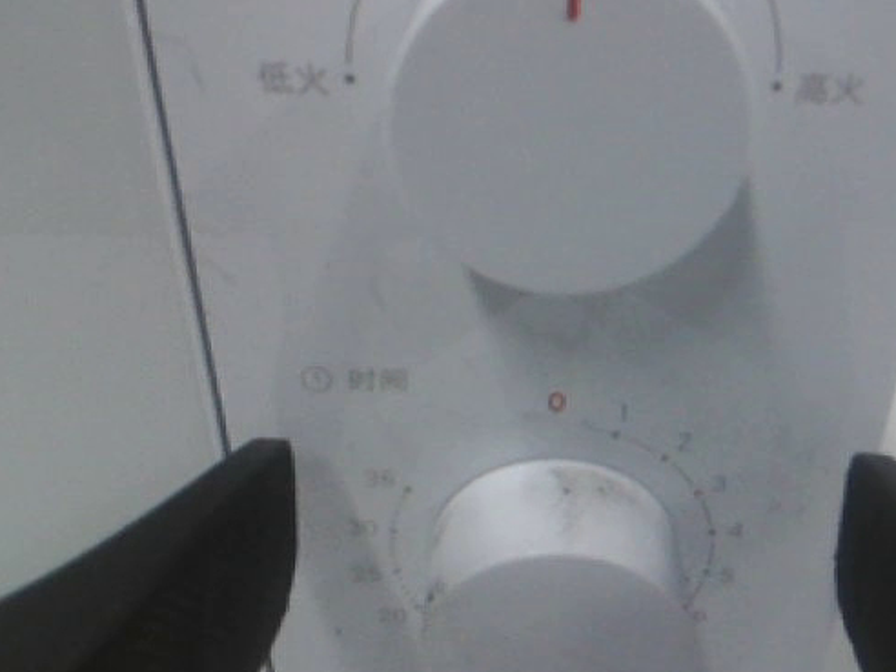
Up or down, in the image from the gripper's camera, to point the fingers at the power dial @ (x=567, y=106)? -> up
What's the straight-line gap from fingertip to the timer dial @ (x=549, y=534), in millimeters? Number only. -> 5
